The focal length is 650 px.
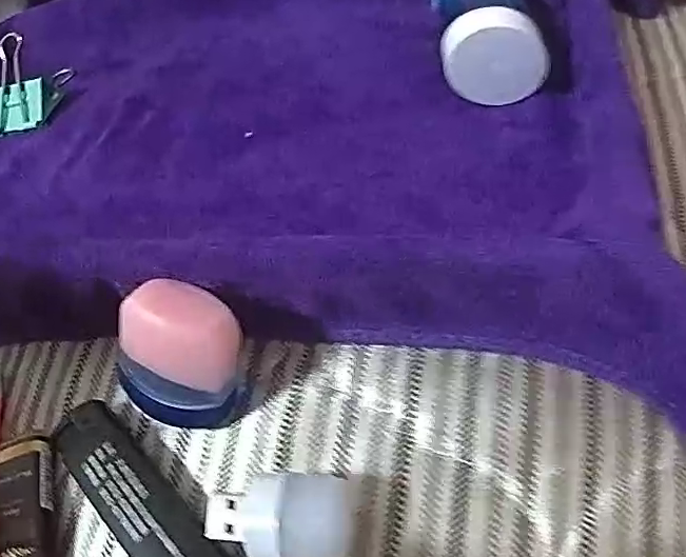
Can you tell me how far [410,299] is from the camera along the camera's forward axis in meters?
0.16

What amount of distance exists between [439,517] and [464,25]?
0.16m

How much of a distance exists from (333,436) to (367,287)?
0.04m

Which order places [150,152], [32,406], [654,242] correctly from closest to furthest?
[654,242] → [32,406] → [150,152]

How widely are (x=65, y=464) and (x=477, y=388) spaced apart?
121 millimetres

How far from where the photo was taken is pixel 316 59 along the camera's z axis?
0.898ft

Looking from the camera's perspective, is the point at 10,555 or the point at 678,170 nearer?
the point at 10,555

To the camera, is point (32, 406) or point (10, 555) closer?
point (10, 555)

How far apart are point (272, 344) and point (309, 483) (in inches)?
2.22

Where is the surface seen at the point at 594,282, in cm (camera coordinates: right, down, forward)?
(5.7, -0.1, 13.9)

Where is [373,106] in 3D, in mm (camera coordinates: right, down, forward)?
(11, -67, 244)

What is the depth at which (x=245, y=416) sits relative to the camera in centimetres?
17.7

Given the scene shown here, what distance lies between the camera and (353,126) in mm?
238

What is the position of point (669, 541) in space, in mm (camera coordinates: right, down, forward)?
(78, 60, 130)

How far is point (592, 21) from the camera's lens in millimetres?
209

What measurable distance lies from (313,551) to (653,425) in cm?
9.1

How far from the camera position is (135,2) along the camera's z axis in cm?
32.3

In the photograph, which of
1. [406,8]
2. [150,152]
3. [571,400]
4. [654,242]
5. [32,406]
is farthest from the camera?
[406,8]

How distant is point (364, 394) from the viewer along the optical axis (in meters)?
0.17

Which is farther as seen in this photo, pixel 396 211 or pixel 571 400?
pixel 396 211

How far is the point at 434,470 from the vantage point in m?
0.16

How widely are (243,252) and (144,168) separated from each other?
11.3 centimetres

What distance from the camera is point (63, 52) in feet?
1.11
